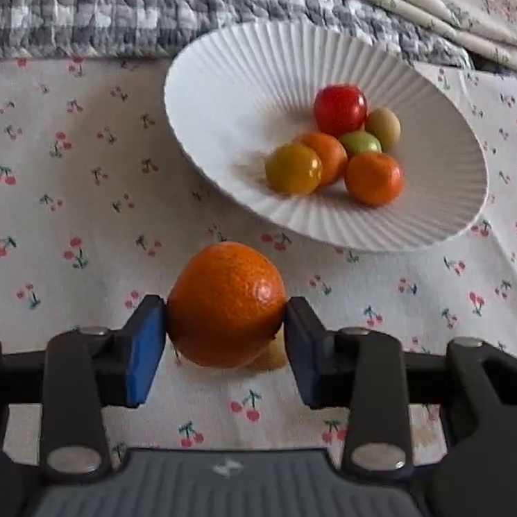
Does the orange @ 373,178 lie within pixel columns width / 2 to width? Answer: yes
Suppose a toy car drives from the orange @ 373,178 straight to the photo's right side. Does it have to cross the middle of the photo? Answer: no
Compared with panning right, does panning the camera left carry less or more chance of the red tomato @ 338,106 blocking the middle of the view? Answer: less
